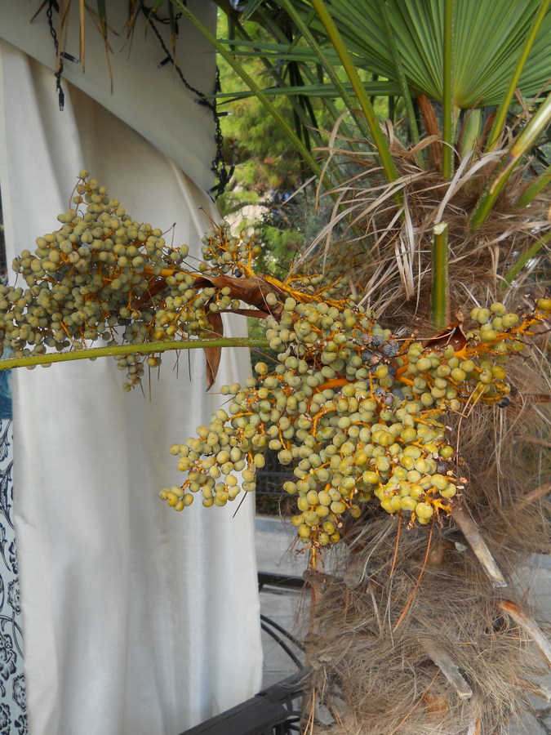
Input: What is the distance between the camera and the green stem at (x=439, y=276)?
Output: 0.95 meters.
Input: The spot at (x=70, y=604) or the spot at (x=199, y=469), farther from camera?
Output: The spot at (x=70, y=604).
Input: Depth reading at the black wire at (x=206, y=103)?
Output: 1.64 meters.
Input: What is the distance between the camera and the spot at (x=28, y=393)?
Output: 1.40 meters.
